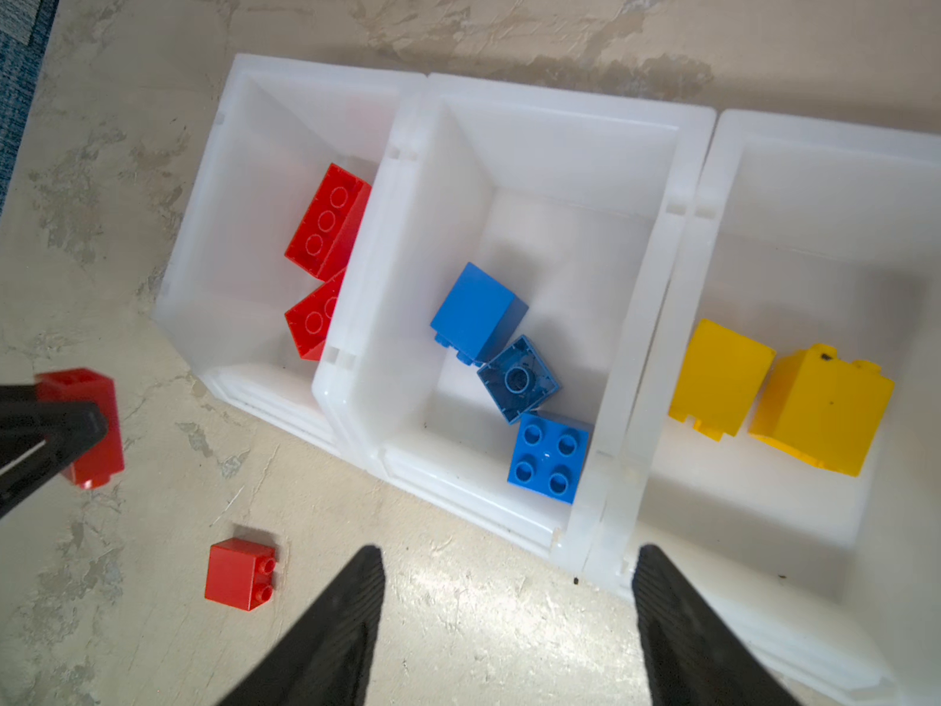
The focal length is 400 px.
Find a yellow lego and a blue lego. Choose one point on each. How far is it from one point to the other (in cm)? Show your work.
Yellow lego: at (824, 399), depth ≈ 16.0 cm
Blue lego: at (517, 377), depth ≈ 21.6 cm
Difference across the image ≈ 12.2 cm
Depth difference = 21.6 - 16.0 = 5.6 cm
Distance = sqrt(difference across the image^2 + depth difference^2) = sqrt(12.2^2 + 5.6^2) = 13.4 cm
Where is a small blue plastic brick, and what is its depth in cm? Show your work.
Pixel: (482, 311)
Edges: (456, 350), (500, 283)
Span in the image = sqrt((500 - 456)^2 + (350 - 283)^2) = 80 px
Physical span ≈ 3.9 cm
Distance = focal length * physical span / span in the image = 400 * 3.9 / 80 = 19.5 cm
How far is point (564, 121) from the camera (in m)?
0.161
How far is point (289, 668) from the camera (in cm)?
6.1
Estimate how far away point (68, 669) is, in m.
0.307
